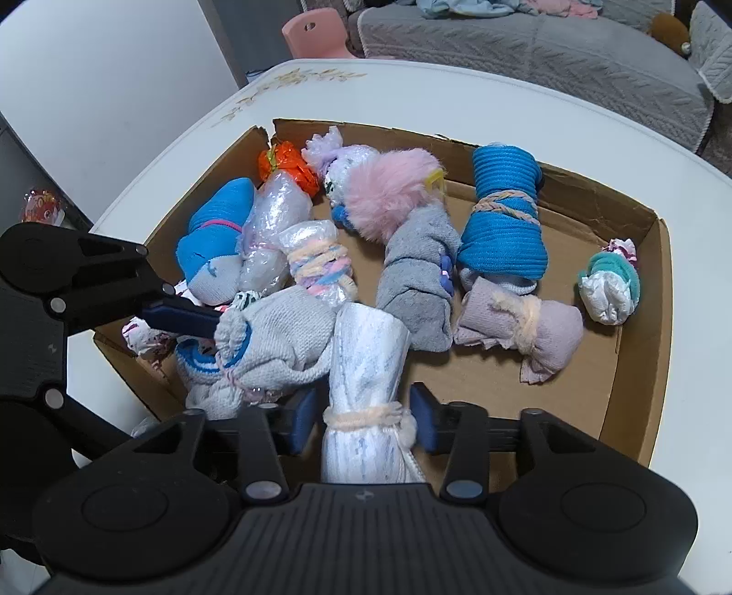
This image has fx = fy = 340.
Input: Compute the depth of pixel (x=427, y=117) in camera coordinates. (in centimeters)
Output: 27.0
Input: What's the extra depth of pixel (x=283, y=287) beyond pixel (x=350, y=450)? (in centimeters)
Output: 8.2
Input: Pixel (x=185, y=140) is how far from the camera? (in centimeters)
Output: 36.3
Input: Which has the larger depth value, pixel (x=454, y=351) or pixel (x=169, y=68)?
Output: pixel (x=169, y=68)
